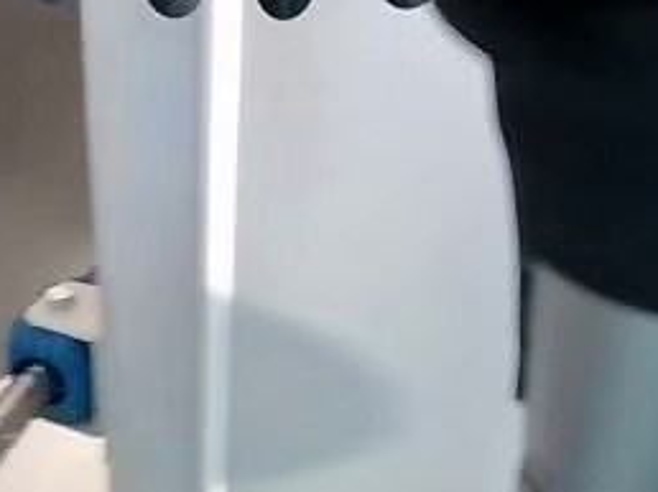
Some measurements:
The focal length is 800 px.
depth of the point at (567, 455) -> 80 mm
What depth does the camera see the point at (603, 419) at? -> 75 mm
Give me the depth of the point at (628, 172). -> 62 mm
